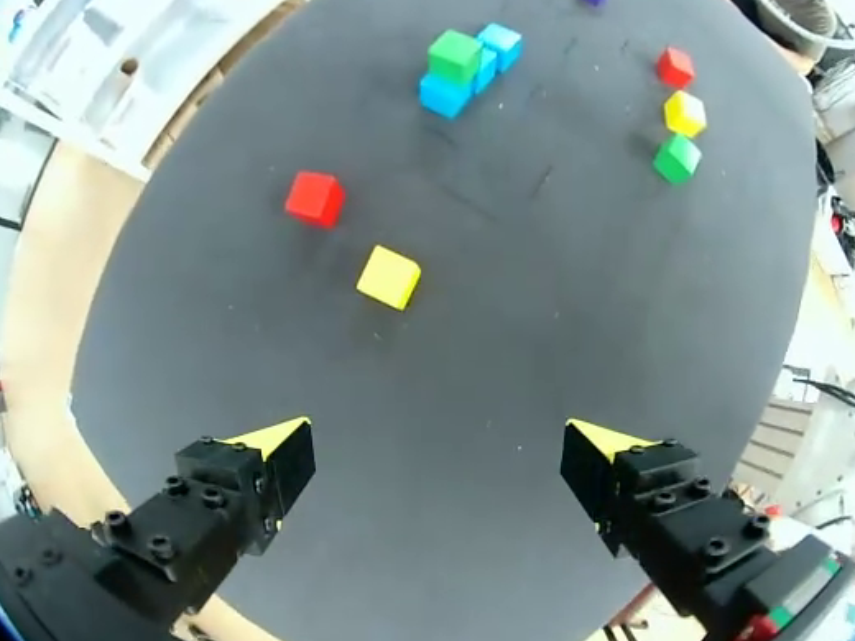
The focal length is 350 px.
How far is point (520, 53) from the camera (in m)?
0.26
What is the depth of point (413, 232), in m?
0.25
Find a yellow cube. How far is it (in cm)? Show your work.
Location: (390, 275)
Endpoints: (365, 265), (414, 290)
Apparent span = √((414 - 365)² + (290 - 265)²) = 55 px
Real span ≈ 3.5 cm
Distance = focal length × real span / apparent span = 350 × 3.5 / 55 = 22.3 cm
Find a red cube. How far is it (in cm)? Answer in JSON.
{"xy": [316, 193], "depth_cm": 22.6}
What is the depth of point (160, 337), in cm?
25.2
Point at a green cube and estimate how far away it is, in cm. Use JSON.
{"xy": [456, 53], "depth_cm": 19.9}
